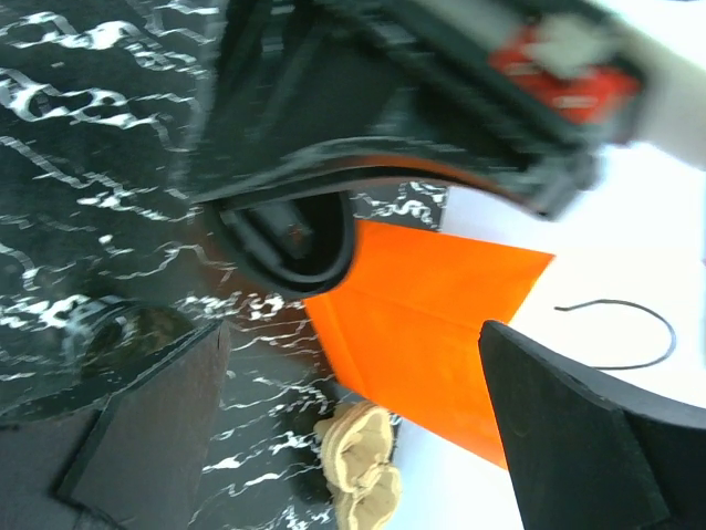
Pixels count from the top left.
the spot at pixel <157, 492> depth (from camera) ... 10 cm
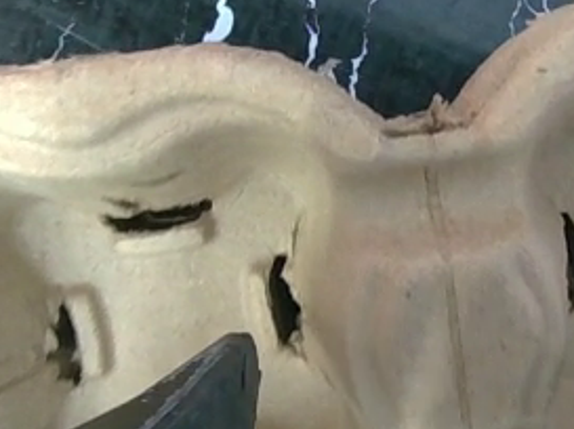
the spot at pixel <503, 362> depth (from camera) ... 13 cm
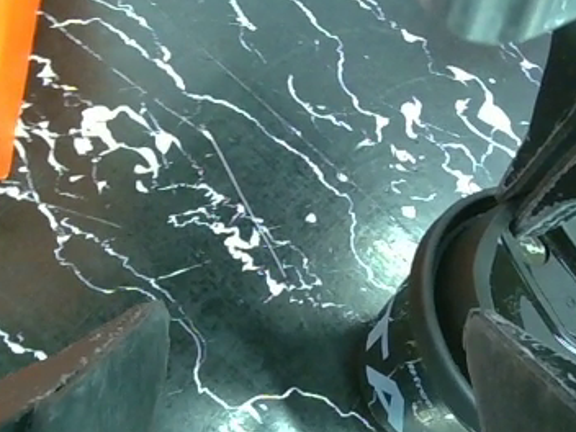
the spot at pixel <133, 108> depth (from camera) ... 29 cm
